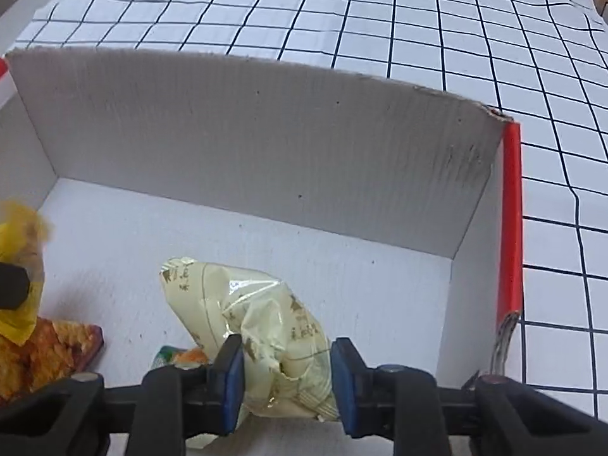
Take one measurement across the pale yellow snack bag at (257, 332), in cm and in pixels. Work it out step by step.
Physical size ≈ 6.4 cm
Edges: (205, 262), (322, 420)
Size in pixels = √((322 - 205)² + (420 - 262)²) = 197 px
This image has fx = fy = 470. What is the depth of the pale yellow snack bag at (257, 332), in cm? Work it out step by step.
Depth = focal length × physical size / size in pixels = 470 × 6.4 / 197 = 15.3 cm
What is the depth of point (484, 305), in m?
0.159
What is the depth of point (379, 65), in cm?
37.7
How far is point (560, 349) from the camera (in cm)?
22.9
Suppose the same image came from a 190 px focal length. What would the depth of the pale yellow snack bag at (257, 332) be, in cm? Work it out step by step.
Depth = focal length × physical size / size in pixels = 190 × 6.4 / 197 = 6.2 cm
